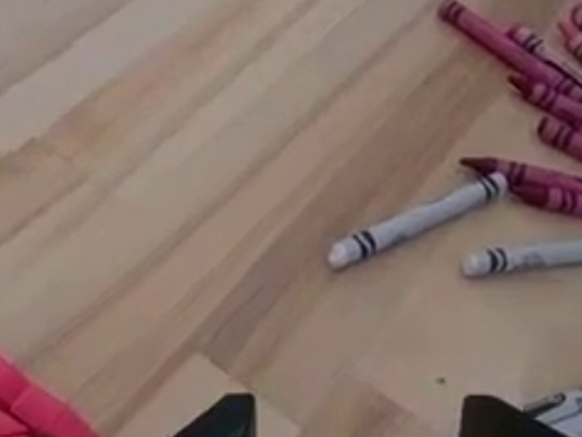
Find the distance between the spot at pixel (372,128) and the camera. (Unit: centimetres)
Maybe 31.9 cm.
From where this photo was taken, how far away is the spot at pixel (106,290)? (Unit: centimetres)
Roughly 25.2 cm.
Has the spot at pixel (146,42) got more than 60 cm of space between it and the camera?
no
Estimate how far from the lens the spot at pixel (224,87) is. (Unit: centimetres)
Estimated at 31.7 cm.
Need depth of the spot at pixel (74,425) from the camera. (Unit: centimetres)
Maybe 21.4 cm.
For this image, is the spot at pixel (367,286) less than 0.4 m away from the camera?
yes
